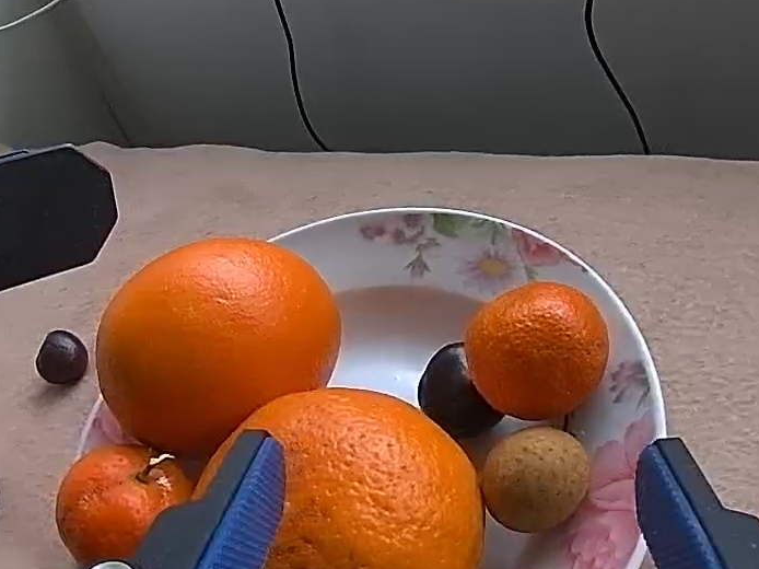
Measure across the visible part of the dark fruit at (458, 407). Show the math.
Real size ≈ 2.6 cm
Edges: (432, 358), (473, 435)
Size in the image = sqrt((473 - 432)^2 + (435 - 358)^2) = 87 px
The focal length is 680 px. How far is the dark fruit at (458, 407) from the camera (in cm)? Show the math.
Depth = focal length * real size / size in the image = 680 * 2.6 / 87 = 20.3 cm
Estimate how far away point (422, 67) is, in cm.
44.3
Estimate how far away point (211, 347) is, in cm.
16.5
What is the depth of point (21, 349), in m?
0.28
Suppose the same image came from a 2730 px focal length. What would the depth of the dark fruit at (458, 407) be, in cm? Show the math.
Depth = focal length * real size / size in the image = 2730 * 2.6 / 87 = 81.6 cm
